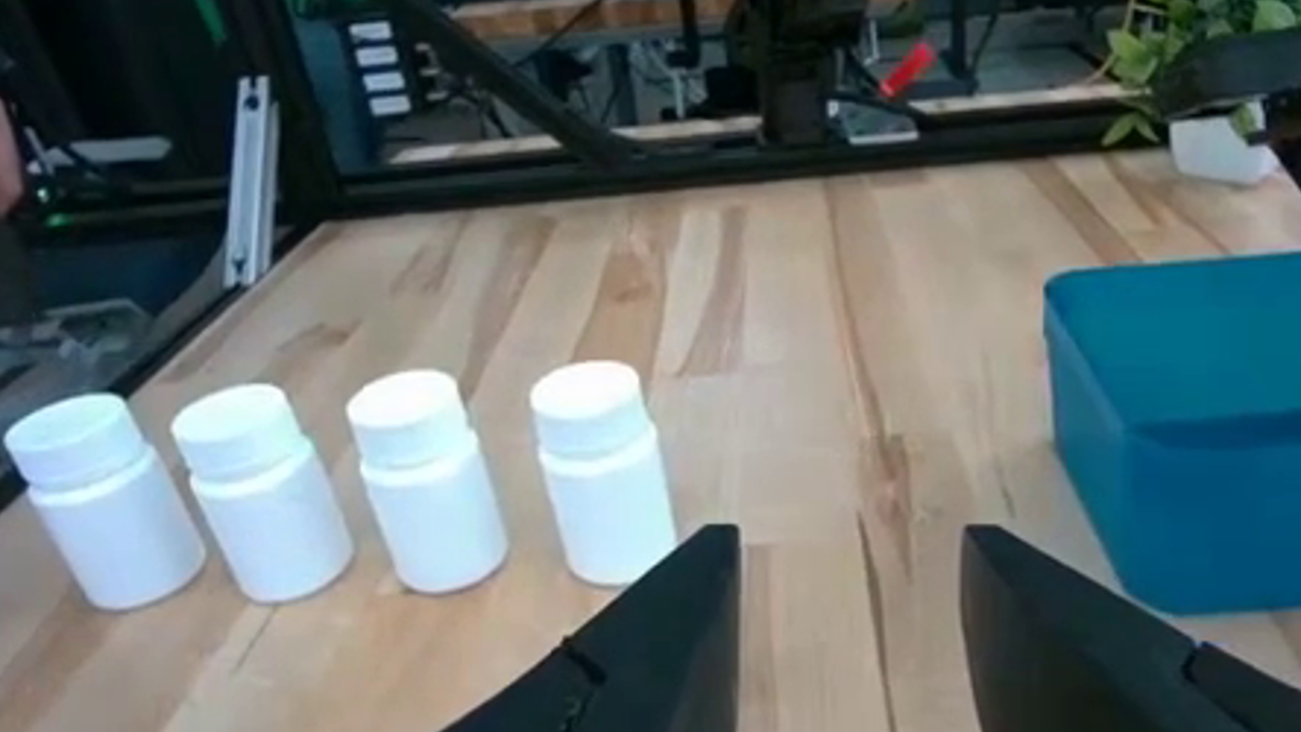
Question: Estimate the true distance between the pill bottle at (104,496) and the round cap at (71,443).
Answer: 2.1 centimetres

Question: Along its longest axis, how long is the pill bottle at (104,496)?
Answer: 7.8 centimetres

